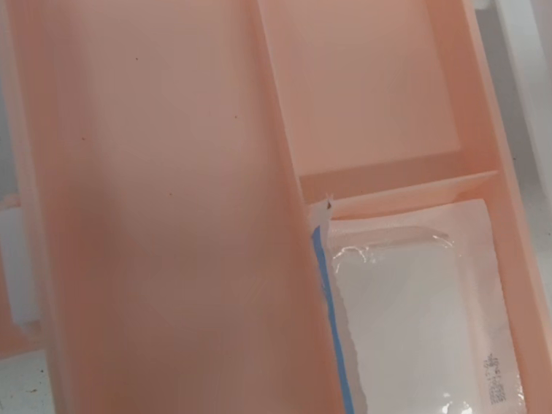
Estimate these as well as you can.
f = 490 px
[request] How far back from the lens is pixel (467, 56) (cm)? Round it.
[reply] It's 16 centimetres away.
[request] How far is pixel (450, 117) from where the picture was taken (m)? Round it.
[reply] Around 0.17 metres.
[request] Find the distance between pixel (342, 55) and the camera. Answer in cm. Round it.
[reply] Approximately 18 centimetres.
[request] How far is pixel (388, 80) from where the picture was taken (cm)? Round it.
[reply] Approximately 17 centimetres.
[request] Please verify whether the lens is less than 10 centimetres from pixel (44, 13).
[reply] no
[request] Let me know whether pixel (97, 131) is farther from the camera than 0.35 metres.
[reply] no
